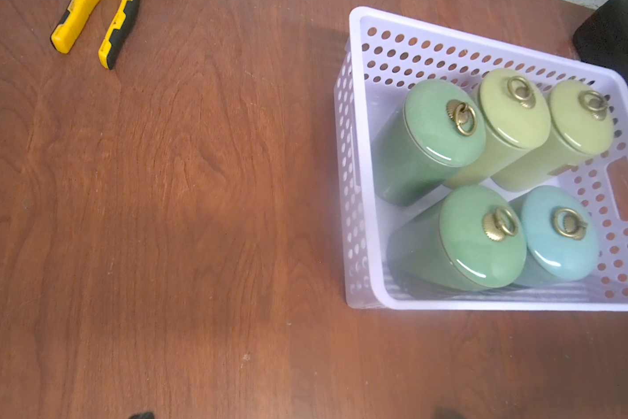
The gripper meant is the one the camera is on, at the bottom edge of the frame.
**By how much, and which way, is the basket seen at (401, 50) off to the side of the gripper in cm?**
11.0 centimeters to the right

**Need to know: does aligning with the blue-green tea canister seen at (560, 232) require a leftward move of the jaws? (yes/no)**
no

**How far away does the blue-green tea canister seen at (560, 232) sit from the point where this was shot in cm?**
roughly 24.0 centimeters

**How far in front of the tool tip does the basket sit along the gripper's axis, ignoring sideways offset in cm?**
roughly 30.6 centimeters

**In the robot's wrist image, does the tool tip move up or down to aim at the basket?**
up

